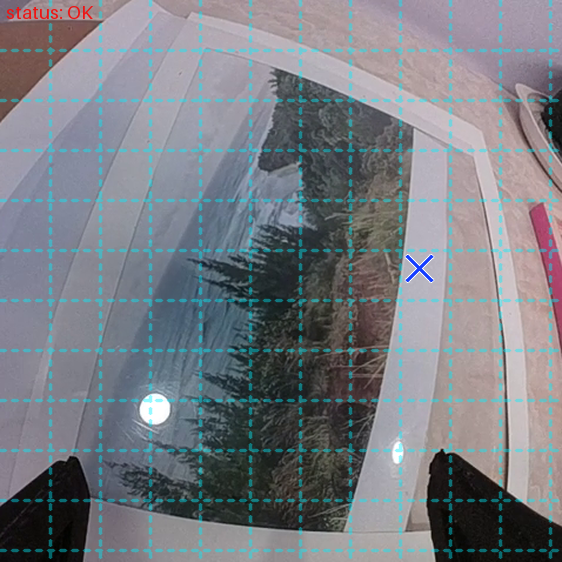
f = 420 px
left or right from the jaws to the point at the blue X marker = right
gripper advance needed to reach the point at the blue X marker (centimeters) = 16.8
